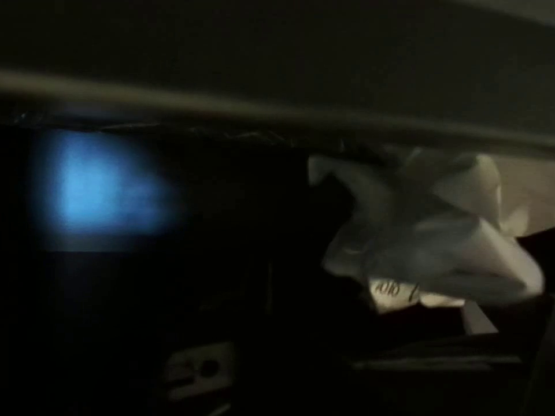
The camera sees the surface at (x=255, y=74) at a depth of 1.8in.
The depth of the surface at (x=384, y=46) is 2.0in.
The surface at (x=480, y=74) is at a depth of 2.1in.
